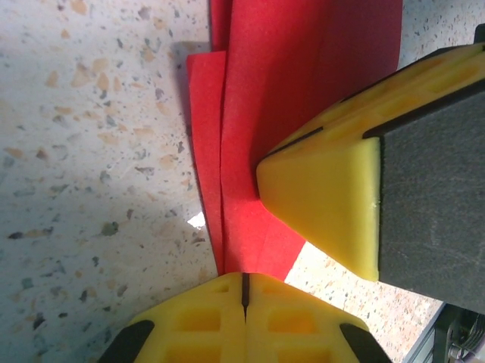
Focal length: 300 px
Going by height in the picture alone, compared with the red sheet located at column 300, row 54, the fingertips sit lower.
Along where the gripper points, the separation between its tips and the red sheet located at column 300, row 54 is 3.3 centimeters.
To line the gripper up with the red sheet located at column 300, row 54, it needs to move 1.6 centimeters to the right.
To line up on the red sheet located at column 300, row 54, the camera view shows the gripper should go up.
